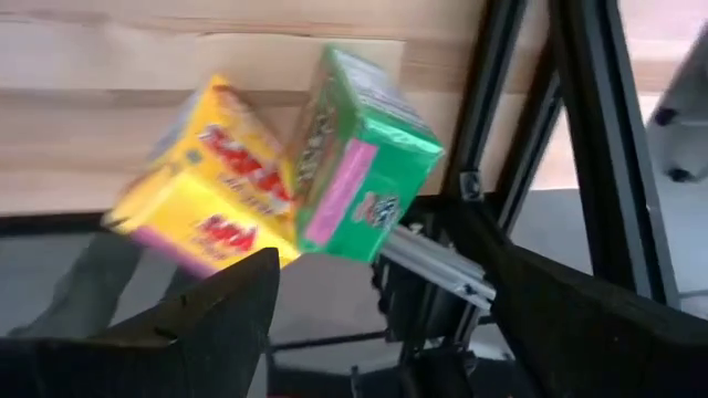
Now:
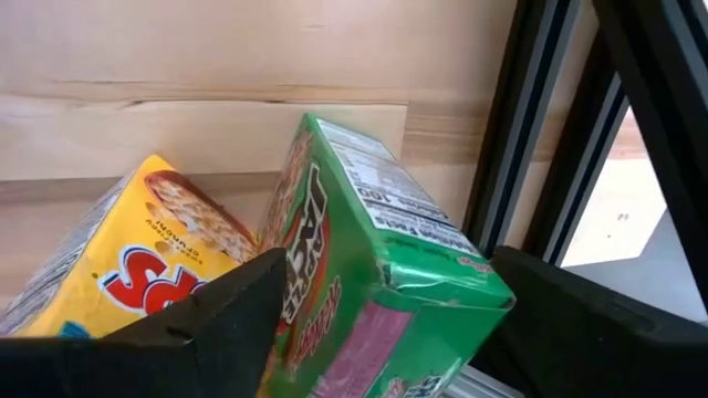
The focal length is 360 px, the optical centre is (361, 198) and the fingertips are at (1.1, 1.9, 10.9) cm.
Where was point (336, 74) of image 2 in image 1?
[350, 15]
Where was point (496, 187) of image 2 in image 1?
[474, 112]
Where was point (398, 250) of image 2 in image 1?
[370, 110]
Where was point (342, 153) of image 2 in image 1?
[349, 69]
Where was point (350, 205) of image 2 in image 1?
[347, 92]
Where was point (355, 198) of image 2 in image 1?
[351, 89]
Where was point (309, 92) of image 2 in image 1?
[329, 28]
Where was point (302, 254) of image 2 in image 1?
[320, 136]
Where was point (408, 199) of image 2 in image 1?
[390, 98]
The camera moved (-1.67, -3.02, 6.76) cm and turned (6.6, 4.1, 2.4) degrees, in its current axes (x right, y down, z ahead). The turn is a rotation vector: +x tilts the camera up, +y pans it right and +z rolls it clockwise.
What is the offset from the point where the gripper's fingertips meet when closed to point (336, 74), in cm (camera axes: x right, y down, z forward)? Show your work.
In image 1: (350, 15)
Lens distortion: small, but the shift is too small to rely on once the turn is undone
Depth by eye ~ 17.0 cm
Right of the camera = (x - centre x) * depth / focal length = (336 - 361) * 17.0 / 360 = -1.2 cm
Down from the camera = (y - centre y) * depth / focal length = (74 - 198) * 17.0 / 360 = -5.9 cm
Offset = (right, down, depth) - fingertips = (-1.2, -5.9, 17.0) - (1.1, 1.9, 10.9) = (-2.3, -7.8, 6.1) cm
Is that point where the fingertips would close? no
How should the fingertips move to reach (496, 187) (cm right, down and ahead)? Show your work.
In image 1: (474, 112)
Lens distortion: small
Corrected for the turn = (474, 112) rotated by (-6.6, -4.1, -2.4) degrees = (442, 152)
Parallax in x = 442 - 496 = -54 px
Pixels from centre = 442 - 361 = 81 px
Depth = (focal length * move right - pixels from centre * move ahead) / parallax = (360 * (-1.67) - 81 * 6.76) / (-54) = (-601.2 - 547.56) / (-54) = -1148.76 / (-54) = 21.3 cm
Right of the camera = (x - centre x) * depth / focal length = (496 - 361) * 21.3 / 360 = 8.0 cm
Down from the camera = (y - centre y) * depth / focal length = (187 - 198) * 21.3 / 360 = -0.7 cm
Offset = (right, down, depth) - fingertips = (8.0, -0.7, 21.3) - (1.1, 1.9, 10.9) = (6.9, -2.6, 10.4) cm
Is that point where the fingertips would close? no
